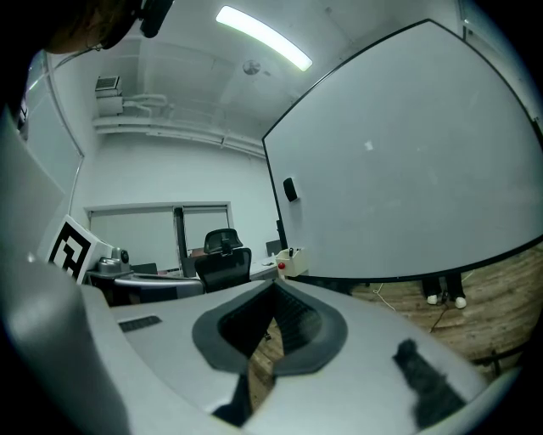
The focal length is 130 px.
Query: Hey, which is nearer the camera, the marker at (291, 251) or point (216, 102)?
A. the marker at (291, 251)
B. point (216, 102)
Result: A.
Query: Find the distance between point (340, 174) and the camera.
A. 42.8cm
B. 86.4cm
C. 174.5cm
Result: A.
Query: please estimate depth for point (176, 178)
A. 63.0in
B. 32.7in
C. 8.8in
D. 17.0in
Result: A.
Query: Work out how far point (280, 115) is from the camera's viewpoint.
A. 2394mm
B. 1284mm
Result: A.
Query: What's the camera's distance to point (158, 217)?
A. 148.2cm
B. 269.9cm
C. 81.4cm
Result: A.
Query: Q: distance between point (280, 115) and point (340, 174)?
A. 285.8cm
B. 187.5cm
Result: A.
